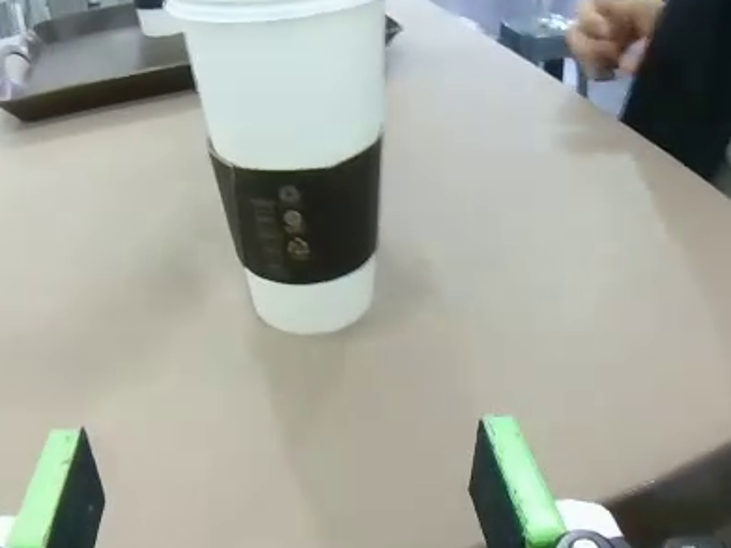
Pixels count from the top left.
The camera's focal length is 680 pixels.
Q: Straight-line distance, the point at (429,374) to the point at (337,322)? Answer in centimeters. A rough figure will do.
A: about 5 cm
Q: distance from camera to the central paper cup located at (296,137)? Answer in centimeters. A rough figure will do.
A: about 25 cm
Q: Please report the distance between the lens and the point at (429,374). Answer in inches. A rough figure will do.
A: about 11 in
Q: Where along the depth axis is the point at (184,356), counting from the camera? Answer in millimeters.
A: about 306 mm
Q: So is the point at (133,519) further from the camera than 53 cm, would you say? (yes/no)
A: no
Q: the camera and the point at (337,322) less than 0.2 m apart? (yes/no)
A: no
